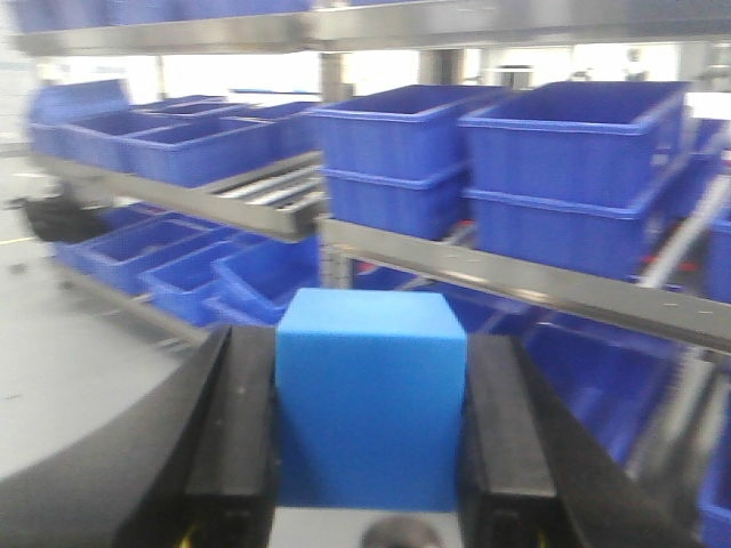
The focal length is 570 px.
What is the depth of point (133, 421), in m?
0.081
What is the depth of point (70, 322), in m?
3.157
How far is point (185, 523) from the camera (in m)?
0.077
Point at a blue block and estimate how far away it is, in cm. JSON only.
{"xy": [371, 400], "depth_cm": 9.8}
